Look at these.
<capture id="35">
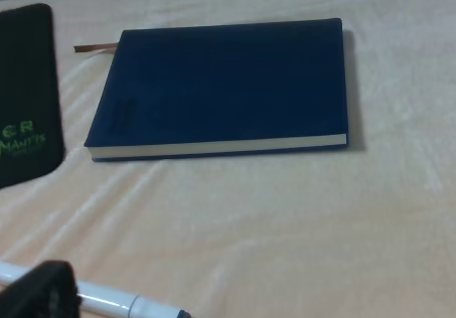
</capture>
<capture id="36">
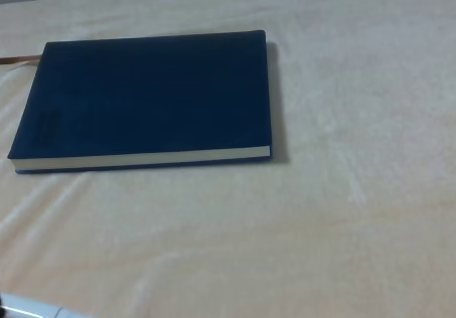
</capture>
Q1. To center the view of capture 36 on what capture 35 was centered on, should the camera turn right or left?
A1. left

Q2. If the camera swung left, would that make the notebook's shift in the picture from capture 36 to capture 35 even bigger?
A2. yes

